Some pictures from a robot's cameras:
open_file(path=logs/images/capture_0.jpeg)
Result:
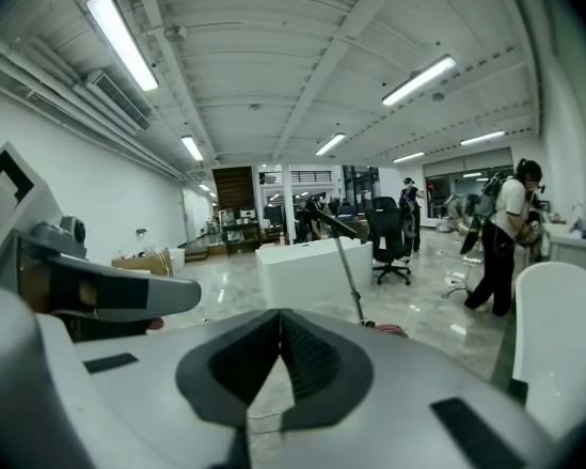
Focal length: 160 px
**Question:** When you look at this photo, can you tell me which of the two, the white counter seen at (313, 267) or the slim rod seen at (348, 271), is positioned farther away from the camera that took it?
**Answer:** Looking at the white counter seen at (313, 267) and the slim rod seen at (348, 271), the one further back is the white counter.

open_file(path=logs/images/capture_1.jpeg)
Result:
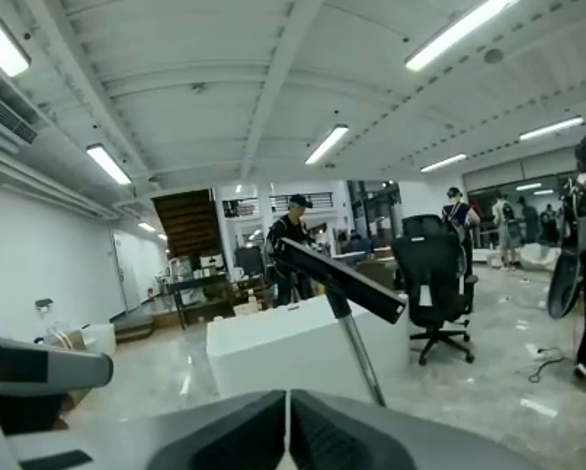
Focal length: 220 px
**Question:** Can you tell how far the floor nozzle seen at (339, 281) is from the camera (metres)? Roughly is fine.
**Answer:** Relative to the camera, the floor nozzle seen at (339, 281) sits at a depth of 0.4 meters.

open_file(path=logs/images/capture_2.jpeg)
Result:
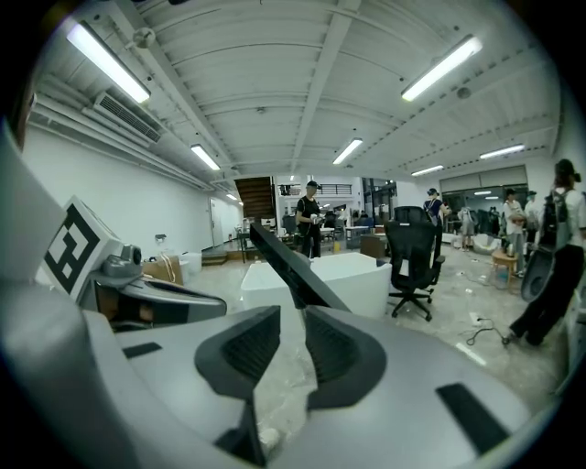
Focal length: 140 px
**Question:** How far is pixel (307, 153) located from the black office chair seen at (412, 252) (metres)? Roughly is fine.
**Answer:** The distance of pixel (307, 153) from the black office chair seen at (412, 252) is about 3.4 meters.

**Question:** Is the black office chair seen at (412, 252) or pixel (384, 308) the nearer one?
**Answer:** Between pixel (384, 308) and the black office chair seen at (412, 252), the nearer to the camera turns out to be the black office chair seen at (412, 252).

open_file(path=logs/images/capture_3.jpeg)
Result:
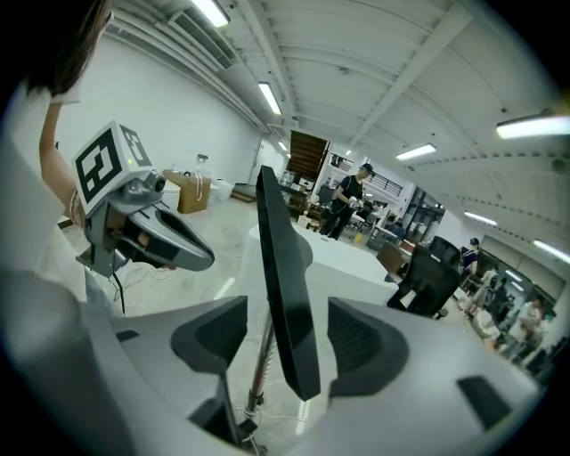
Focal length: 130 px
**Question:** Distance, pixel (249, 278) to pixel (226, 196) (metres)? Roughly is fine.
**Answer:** The real-world distance between pixel (249, 278) and pixel (226, 196) is approximately 2.9 meters.

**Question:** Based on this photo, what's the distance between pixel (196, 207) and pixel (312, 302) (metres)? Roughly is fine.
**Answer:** The vector from pixel (196, 207) to pixel (312, 302) has a length of 2.5 meters.

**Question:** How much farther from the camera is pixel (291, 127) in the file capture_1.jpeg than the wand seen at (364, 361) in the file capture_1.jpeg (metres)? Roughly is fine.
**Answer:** Pixel (291, 127) in the file capture_1.jpeg is farther from the camera than the wand seen at (364, 361) in the file capture_1.jpeg by 2.9 meters.

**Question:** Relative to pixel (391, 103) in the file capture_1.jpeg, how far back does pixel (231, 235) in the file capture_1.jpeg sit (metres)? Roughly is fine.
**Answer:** The additional distance from the camera to pixel (231, 235) in the file capture_1.jpeg, beyond pixel (391, 103) in the file capture_1.jpeg, is 2.0 meters.

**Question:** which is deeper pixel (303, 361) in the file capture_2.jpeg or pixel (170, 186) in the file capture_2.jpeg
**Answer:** Between pixel (303, 361) in the file capture_2.jpeg and pixel (170, 186) in the file capture_2.jpeg, the greater distance from the camera belongs to pixel (170, 186) in the file capture_2.jpeg.

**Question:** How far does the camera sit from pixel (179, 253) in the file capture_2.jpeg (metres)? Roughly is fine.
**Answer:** Pixel (179, 253) in the file capture_2.jpeg appears at a camera distance of 2.9 meters.

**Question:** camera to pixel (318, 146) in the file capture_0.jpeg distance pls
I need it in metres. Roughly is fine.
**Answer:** Pixel (318, 146) in the file capture_0.jpeg lies at roughly 4.3 meters from the camera.

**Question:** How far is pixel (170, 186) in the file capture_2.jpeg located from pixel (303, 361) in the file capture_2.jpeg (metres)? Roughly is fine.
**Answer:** The actual distance between pixel (170, 186) in the file capture_2.jpeg and pixel (303, 361) in the file capture_2.jpeg is close to 4.3 meters.

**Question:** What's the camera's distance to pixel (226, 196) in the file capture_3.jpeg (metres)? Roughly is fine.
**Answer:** The z-distance from the camera to pixel (226, 196) in the file capture_3.jpeg is 3.4 meters.

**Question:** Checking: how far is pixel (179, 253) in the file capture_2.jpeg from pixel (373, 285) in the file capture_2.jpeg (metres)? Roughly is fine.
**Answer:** Taking depth into account, pixel (179, 253) in the file capture_2.jpeg and pixel (373, 285) in the file capture_2.jpeg are 4.1 meters apart.

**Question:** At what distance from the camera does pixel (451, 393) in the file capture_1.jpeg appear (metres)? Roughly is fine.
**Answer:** Looking through the camera, pixel (451, 393) in the file capture_1.jpeg is about 1.0 meters away.

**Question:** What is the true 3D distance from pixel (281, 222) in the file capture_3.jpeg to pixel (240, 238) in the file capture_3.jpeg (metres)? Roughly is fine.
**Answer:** The segment joining pixel (281, 222) in the file capture_3.jpeg and pixel (240, 238) in the file capture_3.jpeg has a length of 2.0 meters.

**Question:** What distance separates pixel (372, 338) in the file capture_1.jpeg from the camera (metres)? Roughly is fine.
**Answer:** The depth of pixel (372, 338) in the file capture_1.jpeg is 1.3 meters.

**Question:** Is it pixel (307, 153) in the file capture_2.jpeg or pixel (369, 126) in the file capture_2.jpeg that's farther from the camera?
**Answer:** Seen from the camera, of pixel (307, 153) in the file capture_2.jpeg and pixel (369, 126) in the file capture_2.jpeg the further one is pixel (307, 153) in the file capture_2.jpeg.

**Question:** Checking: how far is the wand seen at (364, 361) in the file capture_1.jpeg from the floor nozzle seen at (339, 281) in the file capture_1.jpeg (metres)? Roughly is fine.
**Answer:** The wand seen at (364, 361) in the file capture_1.jpeg and the floor nozzle seen at (339, 281) in the file capture_1.jpeg sit about 0.2 meters from each other.

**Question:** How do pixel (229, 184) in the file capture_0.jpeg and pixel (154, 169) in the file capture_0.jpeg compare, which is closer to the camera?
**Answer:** Weighing pixel (229, 184) in the file capture_0.jpeg against pixel (154, 169) in the file capture_0.jpeg for camera distance, the nearer is pixel (154, 169) in the file capture_0.jpeg.

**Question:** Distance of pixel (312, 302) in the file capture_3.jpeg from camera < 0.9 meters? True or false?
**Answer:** False.

